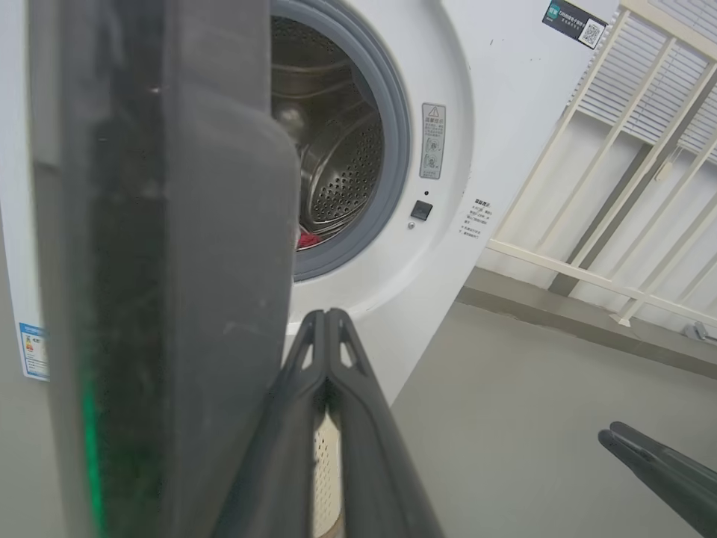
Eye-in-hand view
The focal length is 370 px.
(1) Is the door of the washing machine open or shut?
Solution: The washing machine door is open.
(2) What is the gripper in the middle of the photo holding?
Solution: It does not appear to be holding anything between its fingertips.
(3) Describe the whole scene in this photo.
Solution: A white front-loading washing machine stands on a grey floor, with its metal drum visible and something small and red inside. The gripper's dark fingers are in front of it, and a white railing runs along the wall on the right. The view is tilted, and a large grey, partly see-through shape blocks much of the left side.
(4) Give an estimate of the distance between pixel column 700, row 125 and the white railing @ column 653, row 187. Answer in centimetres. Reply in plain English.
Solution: Estimated: 22.1 cm.
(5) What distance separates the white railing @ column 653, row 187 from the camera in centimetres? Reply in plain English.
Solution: Depth: 130.0 cm.
